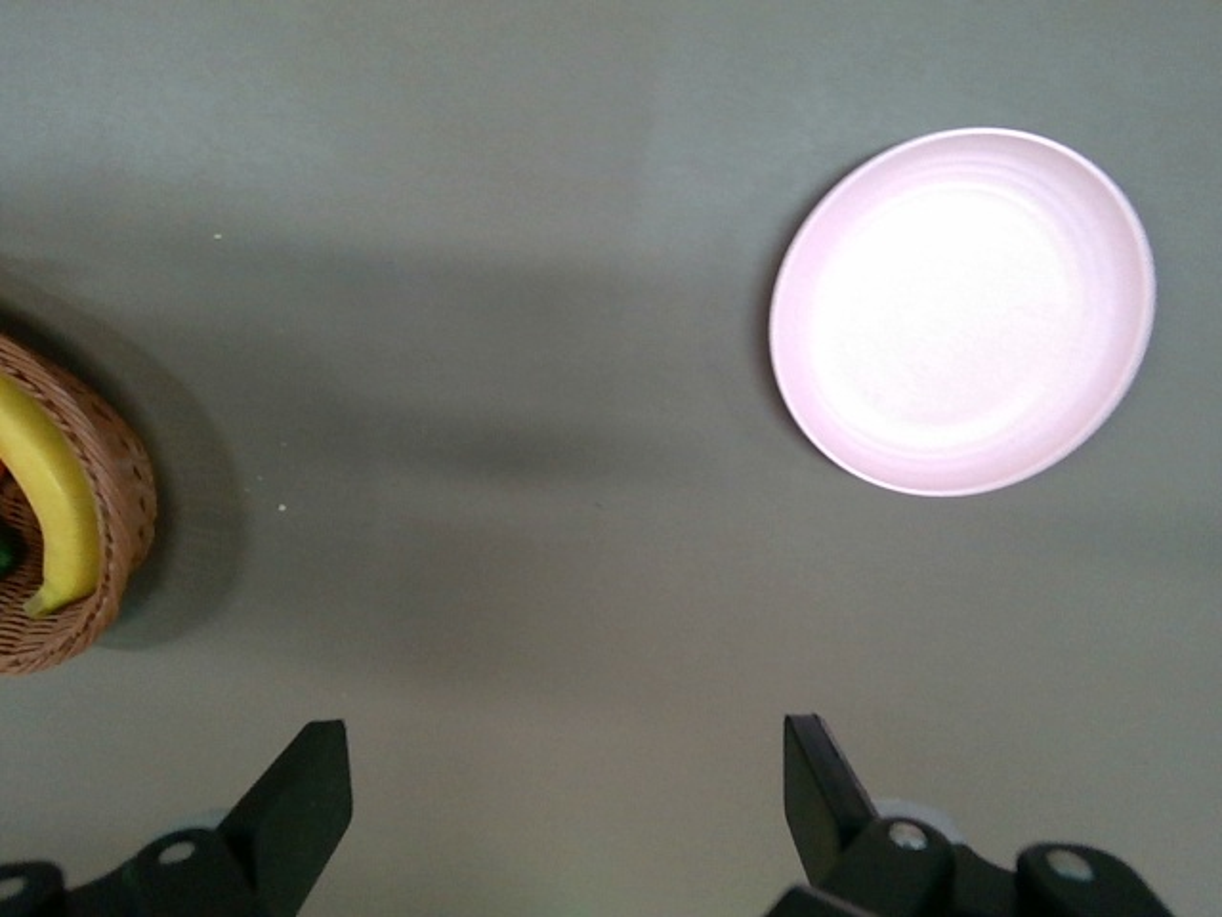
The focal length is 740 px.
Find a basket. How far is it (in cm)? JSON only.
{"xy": [111, 453], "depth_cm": 46.7}
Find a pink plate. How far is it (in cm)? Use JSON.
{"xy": [965, 295], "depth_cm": 40.6}
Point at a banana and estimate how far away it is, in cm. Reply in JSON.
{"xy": [35, 453], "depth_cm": 44.7}
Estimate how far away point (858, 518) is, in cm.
45.7
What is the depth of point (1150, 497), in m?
0.43
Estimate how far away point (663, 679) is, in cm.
50.7
